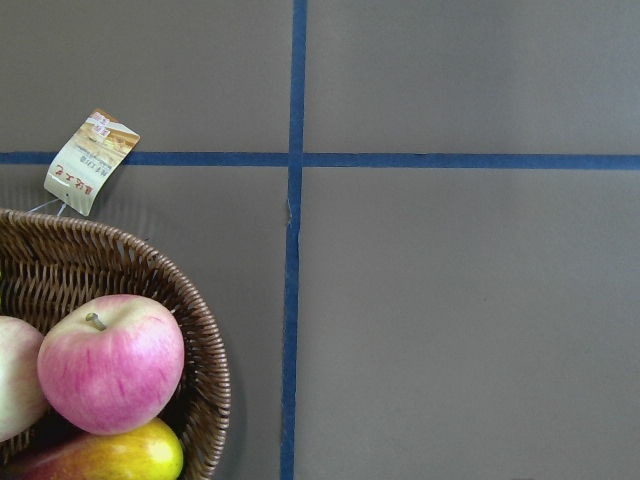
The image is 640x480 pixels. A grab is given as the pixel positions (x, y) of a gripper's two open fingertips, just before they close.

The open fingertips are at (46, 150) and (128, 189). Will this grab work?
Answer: Yes

